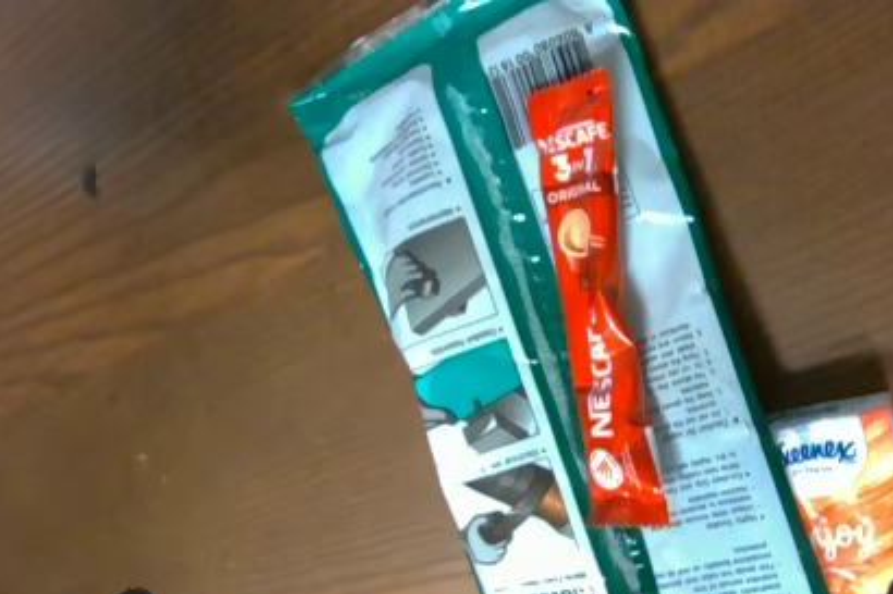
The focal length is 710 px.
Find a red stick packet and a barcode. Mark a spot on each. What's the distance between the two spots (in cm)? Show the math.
Red stick packet: at (569, 107), depth: about 23.7 cm
Barcode: at (549, 64), depth: about 24.3 cm
Offset across the image: about 1.9 cm
Depth offset = 24.3 - 23.7 = 0.6 cm
Distance = sqrt(offset across the image^2 + depth offset^2) = sqrt(1.9^2 + 0.6^2) = 2.0 cm
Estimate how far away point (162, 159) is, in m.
0.331
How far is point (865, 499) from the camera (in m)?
0.230
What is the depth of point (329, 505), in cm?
34.5
